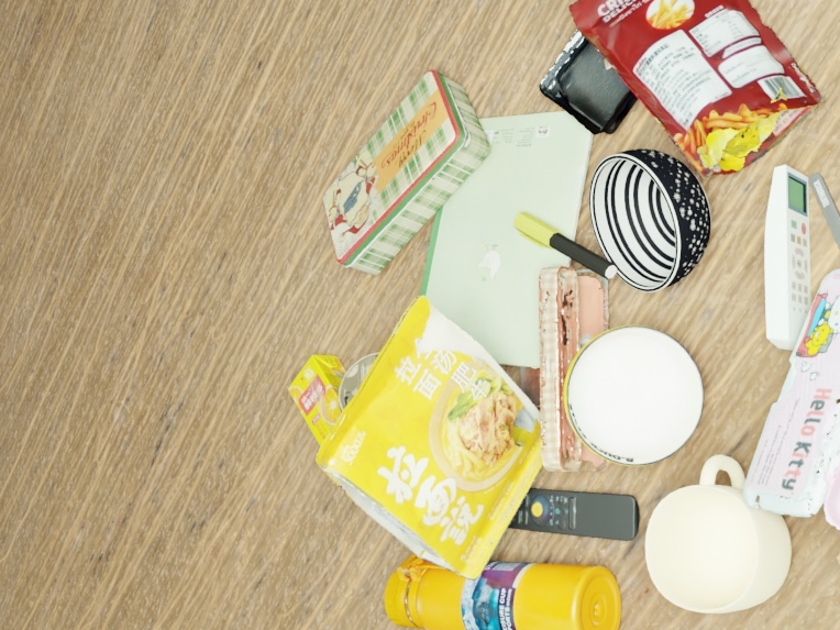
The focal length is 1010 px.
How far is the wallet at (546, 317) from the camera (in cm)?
95.2
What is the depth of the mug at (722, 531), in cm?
79.4
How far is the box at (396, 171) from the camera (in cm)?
105.0
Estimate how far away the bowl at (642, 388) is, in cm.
86.1
